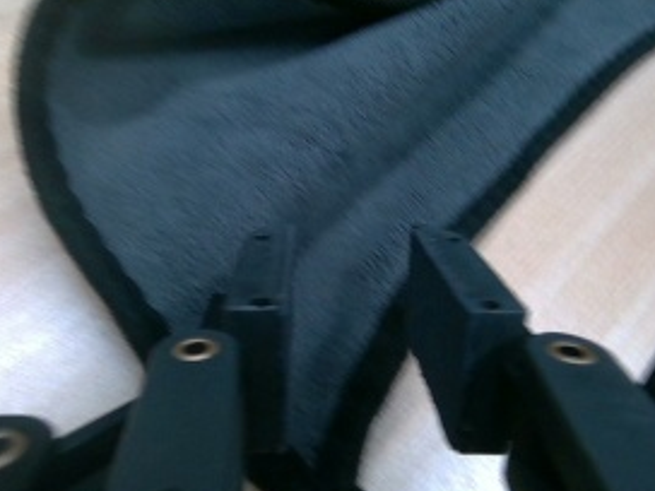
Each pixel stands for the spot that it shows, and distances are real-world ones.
The distance of the spot at pixel (434, 90) from the spot at pixel (25, 342) is about 15 centimeters.
The range from the camera to the spot at pixel (237, 191) is 14 centimeters.
Out of the spot at pixel (434, 90) and the spot at pixel (415, 302), the one further from the camera is the spot at pixel (434, 90).
